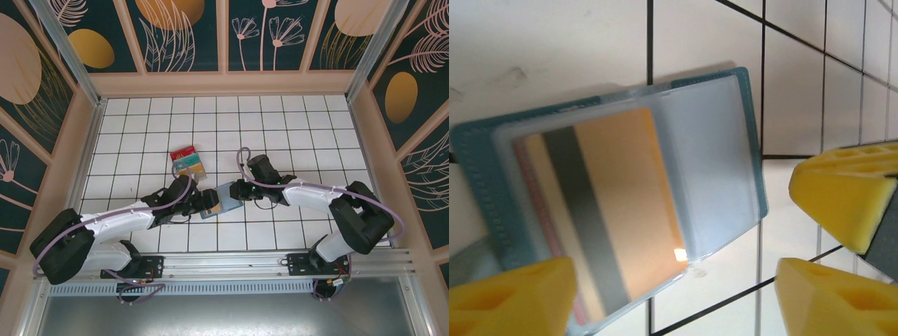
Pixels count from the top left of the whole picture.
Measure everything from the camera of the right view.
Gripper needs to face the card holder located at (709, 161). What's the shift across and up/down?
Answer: right by 19 millimetres, up by 7 millimetres
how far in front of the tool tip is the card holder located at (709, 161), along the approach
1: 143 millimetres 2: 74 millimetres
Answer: 2
